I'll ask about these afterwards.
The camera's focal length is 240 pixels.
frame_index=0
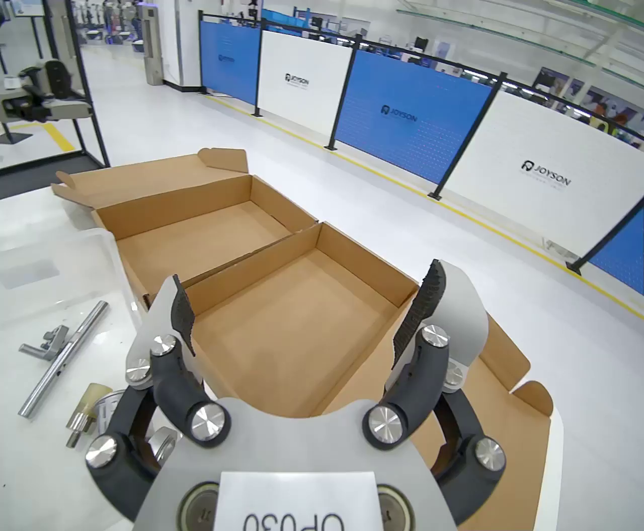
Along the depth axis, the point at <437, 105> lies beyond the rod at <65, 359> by 200.2 centimetres.
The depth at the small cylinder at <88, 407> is 24.2 centimetres.
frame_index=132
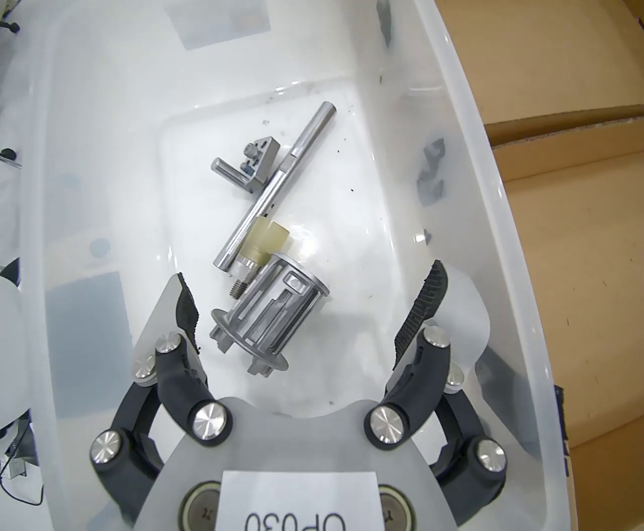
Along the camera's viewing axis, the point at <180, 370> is 7.3 centimetres out.
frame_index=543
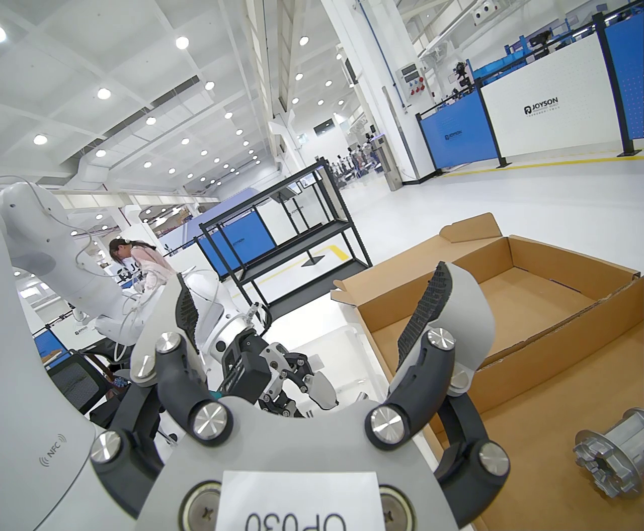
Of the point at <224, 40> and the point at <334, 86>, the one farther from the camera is the point at <334, 86>.
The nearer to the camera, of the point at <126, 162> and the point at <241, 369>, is the point at <241, 369>.
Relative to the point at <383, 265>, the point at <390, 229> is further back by 243.5 centimetres.
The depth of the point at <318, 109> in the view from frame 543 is 576.0 centimetres.
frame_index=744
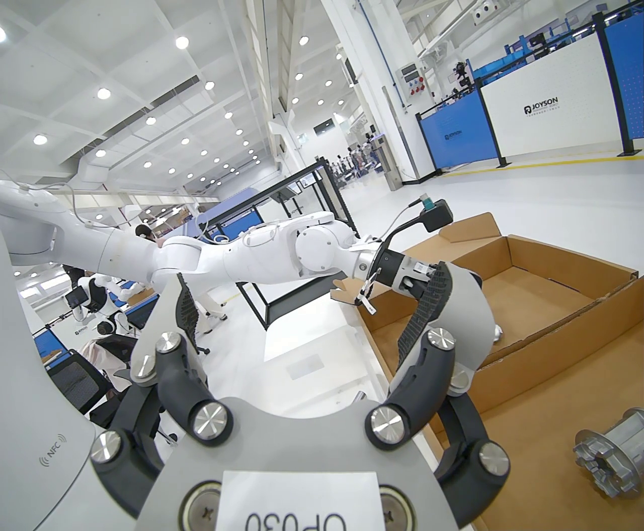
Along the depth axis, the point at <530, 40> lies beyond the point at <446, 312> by 315.3 centimetres.
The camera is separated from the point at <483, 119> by 309.8 centimetres.
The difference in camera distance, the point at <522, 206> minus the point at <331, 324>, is 142.7 centimetres.
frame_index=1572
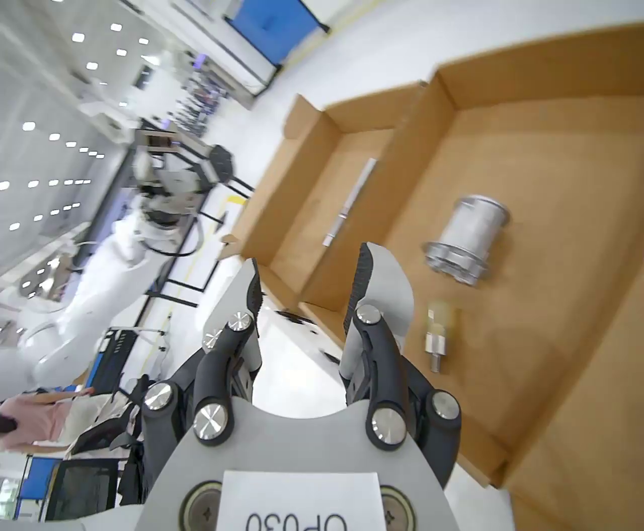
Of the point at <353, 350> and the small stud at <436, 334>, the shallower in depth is the point at <353, 350>.
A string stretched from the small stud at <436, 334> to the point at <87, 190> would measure 648.0 centimetres.
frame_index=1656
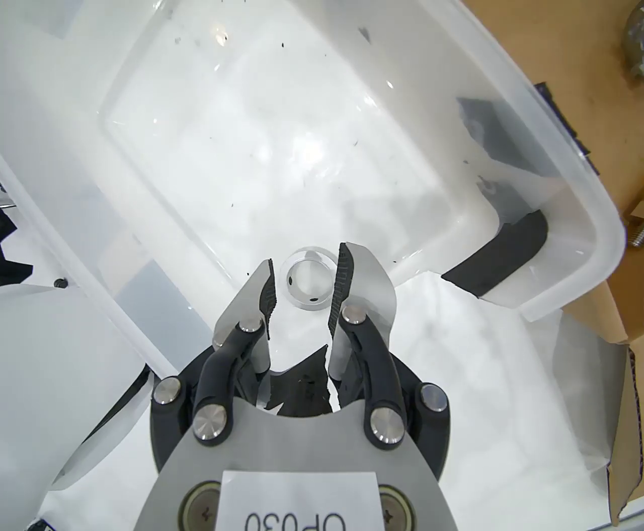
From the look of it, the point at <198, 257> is 22.2 centimetres from the camera.
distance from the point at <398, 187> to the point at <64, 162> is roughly 31.4 centimetres
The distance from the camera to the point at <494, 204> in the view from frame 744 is 231.6 centimetres.
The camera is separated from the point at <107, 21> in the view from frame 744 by 257.7 centimetres.
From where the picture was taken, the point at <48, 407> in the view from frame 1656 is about 21.7 centimetres away.
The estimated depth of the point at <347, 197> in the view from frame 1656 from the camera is 17.5 centimetres.
